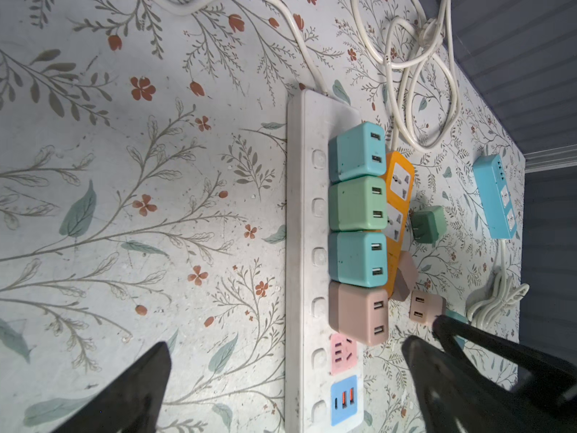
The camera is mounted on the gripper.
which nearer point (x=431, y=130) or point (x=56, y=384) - Point (x=56, y=384).
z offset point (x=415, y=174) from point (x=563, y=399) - 9.1 inches.
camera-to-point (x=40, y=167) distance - 5.7 inches.
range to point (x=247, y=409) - 8.2 inches.
